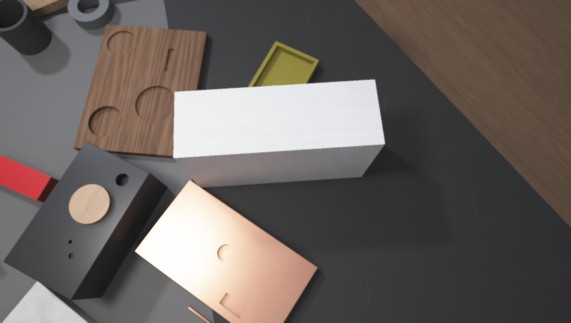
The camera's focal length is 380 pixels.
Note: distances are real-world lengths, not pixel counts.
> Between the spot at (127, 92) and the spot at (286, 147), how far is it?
10.6 inches
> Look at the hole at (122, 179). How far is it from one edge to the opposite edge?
0.6 inches
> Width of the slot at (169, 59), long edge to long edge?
0.3 inches
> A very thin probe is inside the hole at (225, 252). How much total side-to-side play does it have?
0.8 inches
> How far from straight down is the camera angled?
18°
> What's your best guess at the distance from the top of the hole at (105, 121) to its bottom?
0.3 inches
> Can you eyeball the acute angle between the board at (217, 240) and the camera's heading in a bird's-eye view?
56°
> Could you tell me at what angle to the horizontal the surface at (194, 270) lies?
0°
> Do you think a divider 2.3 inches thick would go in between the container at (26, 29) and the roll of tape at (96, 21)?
no
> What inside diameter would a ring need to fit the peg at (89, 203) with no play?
1.7 inches
